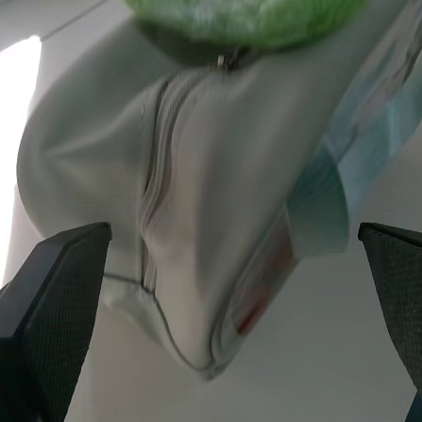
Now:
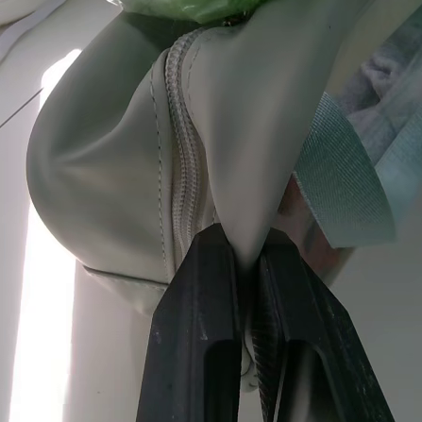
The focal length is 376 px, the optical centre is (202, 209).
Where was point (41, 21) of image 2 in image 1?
[0, 2]
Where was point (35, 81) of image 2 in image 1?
out of view
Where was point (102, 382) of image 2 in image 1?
hidden
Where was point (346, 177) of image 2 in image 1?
moved
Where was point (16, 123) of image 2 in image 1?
out of view
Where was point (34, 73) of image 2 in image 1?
out of view
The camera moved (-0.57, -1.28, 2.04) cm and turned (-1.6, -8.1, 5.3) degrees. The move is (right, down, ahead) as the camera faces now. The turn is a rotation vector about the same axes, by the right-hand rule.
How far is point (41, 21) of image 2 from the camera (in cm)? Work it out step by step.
Match in image 1: (0, 2)
Lens distortion: small
With the camera's turn undone = (0, 2) rotated by (1.6, 8.1, -5.3) degrees = (44, 19)
Shift in x = 44 - 41 = 3 px, too small to triangulate
Estimated depth ≈ 35.3 cm
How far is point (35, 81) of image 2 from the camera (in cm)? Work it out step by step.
Match in image 1: out of view, so can't triangulate
Estimated depth ≈ 31.7 cm
